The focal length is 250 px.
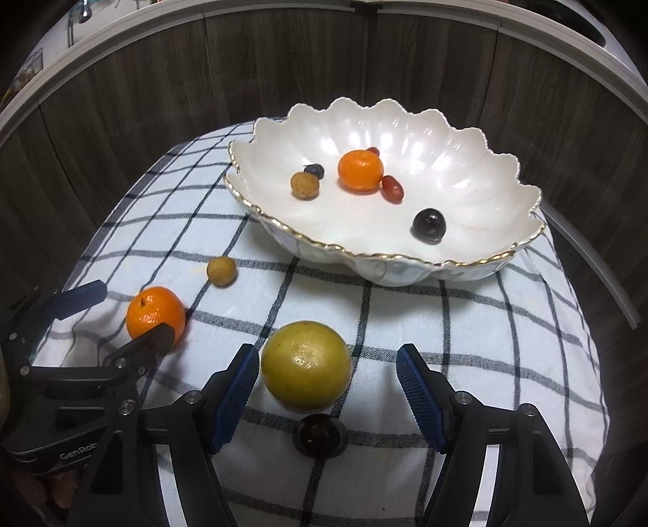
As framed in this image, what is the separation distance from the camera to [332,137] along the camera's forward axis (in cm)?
27.8

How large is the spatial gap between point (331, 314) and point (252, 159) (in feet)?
0.520

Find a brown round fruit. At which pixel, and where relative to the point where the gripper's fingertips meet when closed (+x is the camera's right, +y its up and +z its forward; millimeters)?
(305, 185), offset (-22, 122, 88)

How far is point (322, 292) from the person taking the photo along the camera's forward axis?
0.590 ft

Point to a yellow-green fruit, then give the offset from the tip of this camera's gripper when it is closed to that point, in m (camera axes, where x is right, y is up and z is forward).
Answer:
(306, 364), offset (-0.011, -0.002, -0.022)

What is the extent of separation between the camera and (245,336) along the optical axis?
0.158m

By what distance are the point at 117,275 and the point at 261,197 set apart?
0.552 ft

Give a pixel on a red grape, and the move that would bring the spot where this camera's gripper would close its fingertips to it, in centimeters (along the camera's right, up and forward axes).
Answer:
[392, 189], offset (6.0, 12.2, 9.2)

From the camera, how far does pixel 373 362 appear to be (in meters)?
0.148

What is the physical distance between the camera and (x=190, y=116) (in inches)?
16.20

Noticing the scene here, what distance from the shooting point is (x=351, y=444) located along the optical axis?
117 millimetres

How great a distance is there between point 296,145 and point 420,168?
15.2cm

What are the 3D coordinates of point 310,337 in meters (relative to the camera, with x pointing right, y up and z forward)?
(-0.008, -0.027, 0.114)

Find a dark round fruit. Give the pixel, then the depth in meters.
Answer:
[320,436], 0.102 meters

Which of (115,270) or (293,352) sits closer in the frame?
(293,352)

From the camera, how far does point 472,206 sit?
0.735 feet

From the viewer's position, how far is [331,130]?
0.902ft

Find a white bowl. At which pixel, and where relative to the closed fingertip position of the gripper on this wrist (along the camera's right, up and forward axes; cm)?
(466,268), offset (7.2, 4.2, -1.2)

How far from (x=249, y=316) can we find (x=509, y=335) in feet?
0.637

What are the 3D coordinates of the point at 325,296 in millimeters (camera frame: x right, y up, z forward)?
(-2, -12, 177)

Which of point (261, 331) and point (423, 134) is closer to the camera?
point (261, 331)

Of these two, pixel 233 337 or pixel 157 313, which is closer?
pixel 157 313
